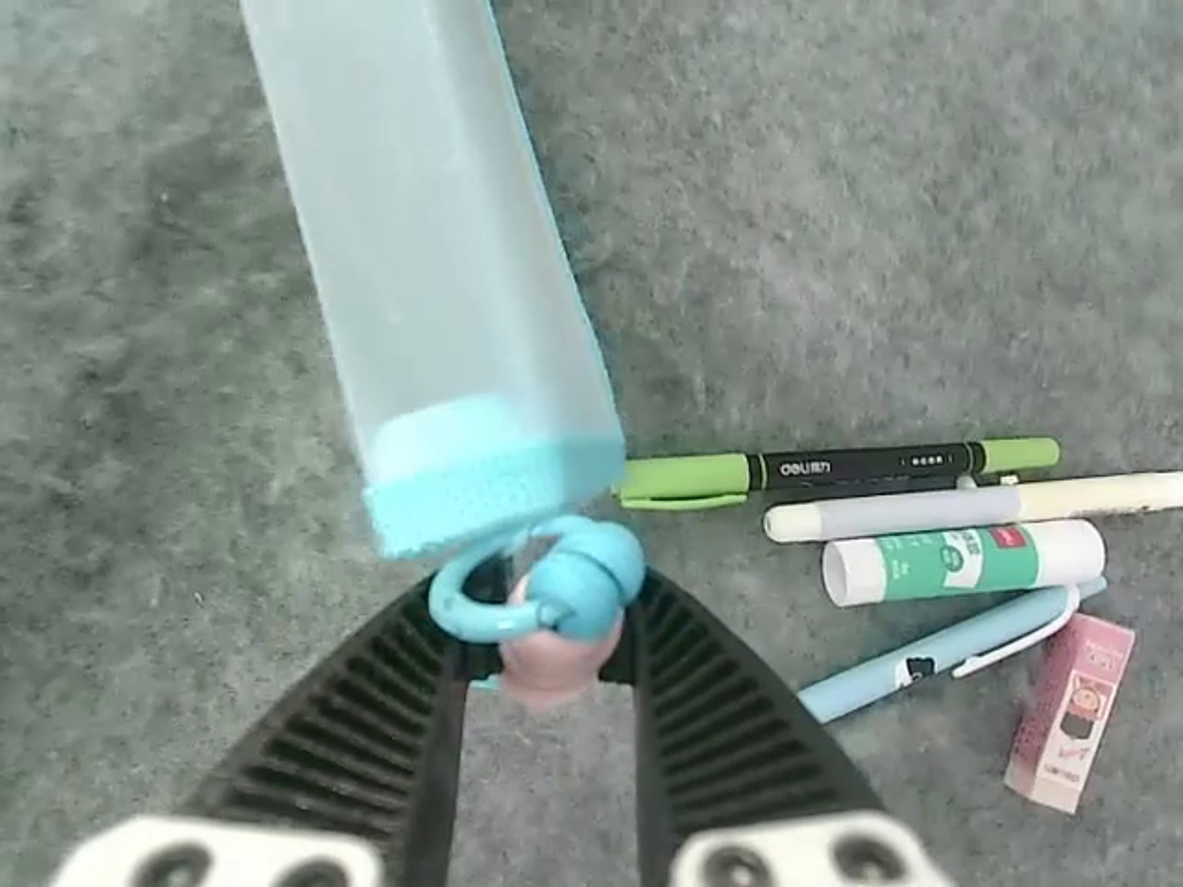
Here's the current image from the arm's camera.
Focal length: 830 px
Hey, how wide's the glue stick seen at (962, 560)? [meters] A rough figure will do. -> 0.02 m.
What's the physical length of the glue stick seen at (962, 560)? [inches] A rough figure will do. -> 3 in.
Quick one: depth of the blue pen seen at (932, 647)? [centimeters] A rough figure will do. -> 26 cm.
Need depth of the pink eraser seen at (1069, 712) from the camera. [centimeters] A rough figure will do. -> 26 cm.
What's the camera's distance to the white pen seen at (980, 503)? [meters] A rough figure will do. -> 0.26 m.
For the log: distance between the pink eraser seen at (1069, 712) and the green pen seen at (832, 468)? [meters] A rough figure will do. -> 0.11 m.
